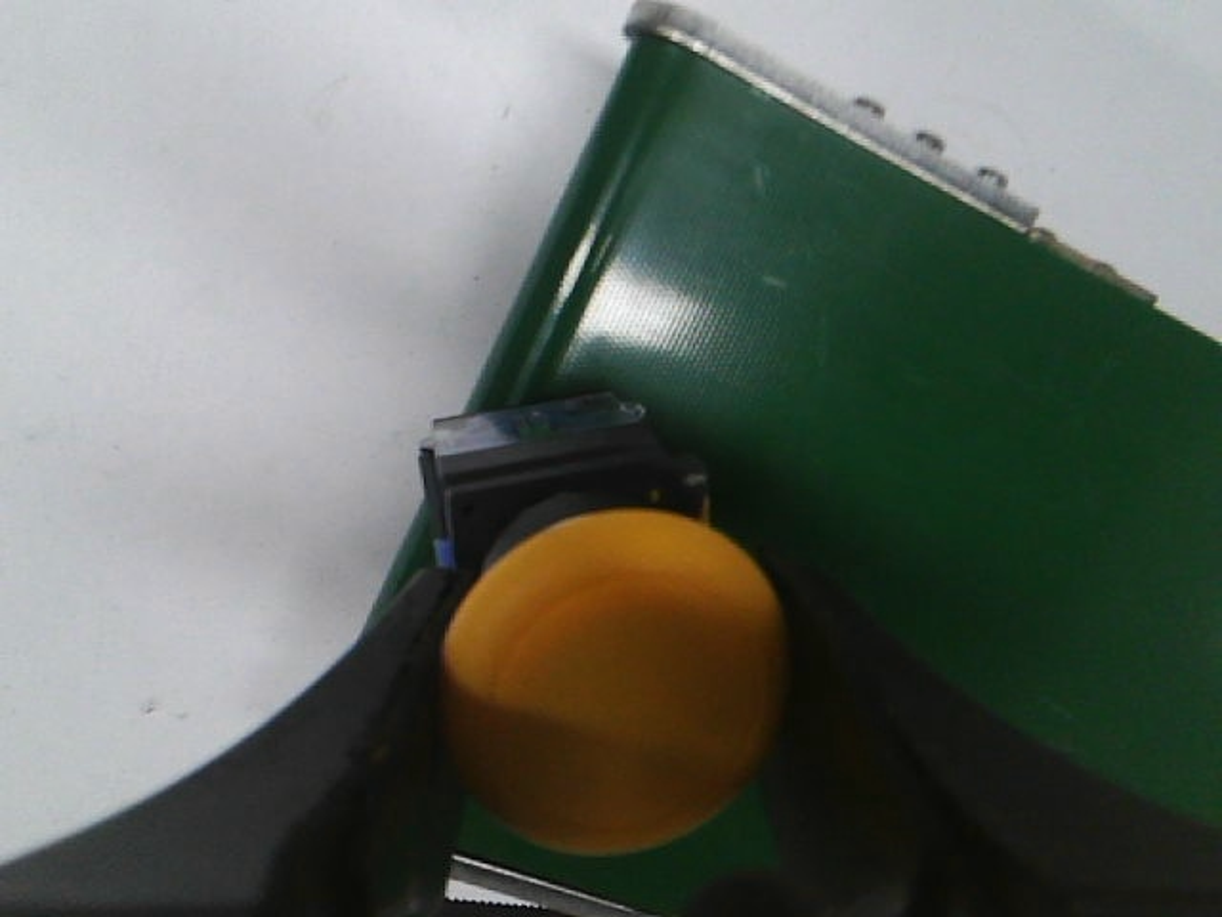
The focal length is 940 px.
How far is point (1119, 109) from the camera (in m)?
0.253
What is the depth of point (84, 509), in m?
0.228
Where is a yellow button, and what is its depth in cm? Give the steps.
Position in the image: (613, 686)
Opposite edges: (614, 511), (614, 853)
Apparent span = 853 − 511 = 342 px
Physical span ≈ 3.6 cm
Distance from the camera = focal length × physical span / apparent span = 940 × 3.6 / 342 = 9.9 cm
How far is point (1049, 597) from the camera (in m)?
0.195
